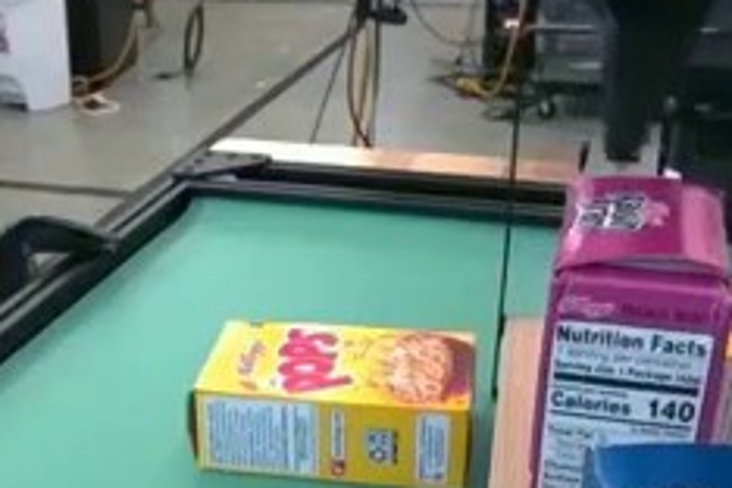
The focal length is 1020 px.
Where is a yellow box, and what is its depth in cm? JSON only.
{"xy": [323, 401], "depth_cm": 43.0}
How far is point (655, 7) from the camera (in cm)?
38.5
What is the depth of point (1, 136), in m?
3.12
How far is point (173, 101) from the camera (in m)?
3.35
